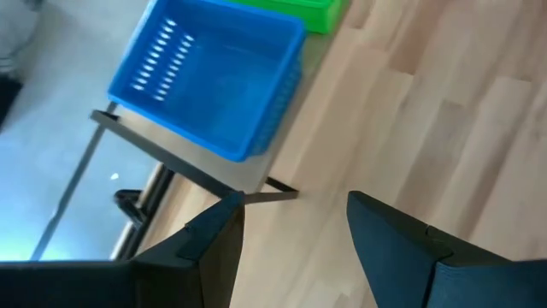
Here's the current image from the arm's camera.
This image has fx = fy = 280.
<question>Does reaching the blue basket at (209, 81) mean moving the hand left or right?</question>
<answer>left</answer>
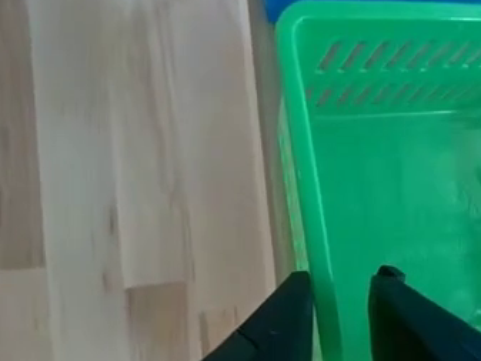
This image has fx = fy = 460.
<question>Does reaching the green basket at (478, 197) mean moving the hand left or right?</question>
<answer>right</answer>
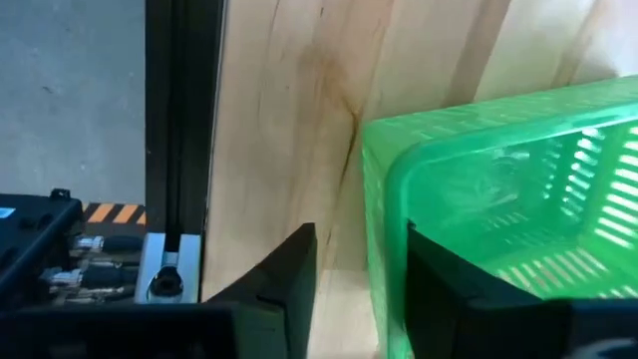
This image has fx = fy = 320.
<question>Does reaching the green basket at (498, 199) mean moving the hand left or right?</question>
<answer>right</answer>
